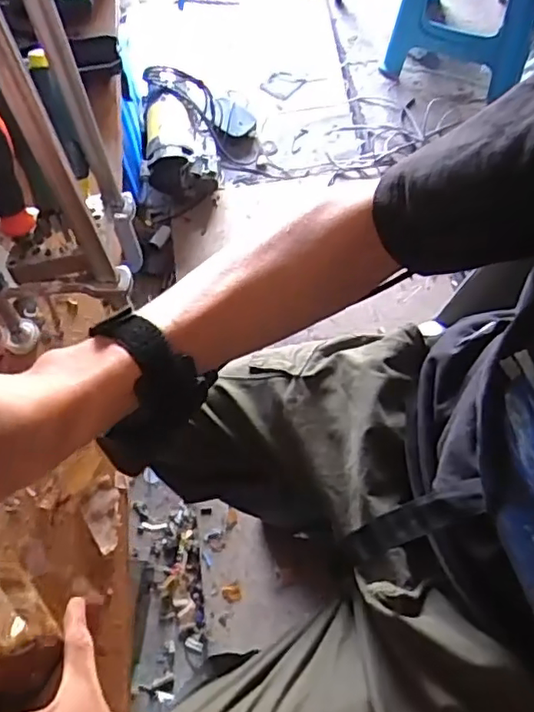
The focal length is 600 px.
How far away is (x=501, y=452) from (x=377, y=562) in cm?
17.8

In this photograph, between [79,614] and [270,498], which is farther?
[270,498]

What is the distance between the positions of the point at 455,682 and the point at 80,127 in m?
0.53

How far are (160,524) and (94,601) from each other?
0.76 meters

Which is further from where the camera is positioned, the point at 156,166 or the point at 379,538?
the point at 156,166

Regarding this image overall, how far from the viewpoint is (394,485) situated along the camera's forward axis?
58.9 centimetres

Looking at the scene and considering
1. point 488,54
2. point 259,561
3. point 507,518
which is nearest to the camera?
point 507,518

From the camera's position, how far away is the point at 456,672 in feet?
1.69

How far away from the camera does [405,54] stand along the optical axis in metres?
1.48

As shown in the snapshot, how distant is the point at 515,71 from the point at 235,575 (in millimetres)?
1338

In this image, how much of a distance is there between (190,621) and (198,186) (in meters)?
0.92

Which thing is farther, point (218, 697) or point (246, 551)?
point (246, 551)

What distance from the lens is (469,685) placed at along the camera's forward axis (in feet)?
1.68

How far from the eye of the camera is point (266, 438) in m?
0.69

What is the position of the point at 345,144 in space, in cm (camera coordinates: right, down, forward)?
(20.1, -54.2, 149.7)

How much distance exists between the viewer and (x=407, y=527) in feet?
1.78

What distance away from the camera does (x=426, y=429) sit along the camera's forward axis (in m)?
0.59

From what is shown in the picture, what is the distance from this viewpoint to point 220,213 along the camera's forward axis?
142.7 cm

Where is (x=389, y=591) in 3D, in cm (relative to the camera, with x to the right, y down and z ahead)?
(10.4, 19.9, 52.8)

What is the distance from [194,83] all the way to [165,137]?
0.21 meters

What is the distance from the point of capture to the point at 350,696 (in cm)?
55.4

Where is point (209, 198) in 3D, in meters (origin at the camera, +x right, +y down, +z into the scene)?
(-0.140, -0.383, 1.427)

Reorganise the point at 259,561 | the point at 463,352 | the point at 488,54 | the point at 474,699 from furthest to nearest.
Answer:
the point at 488,54
the point at 259,561
the point at 463,352
the point at 474,699
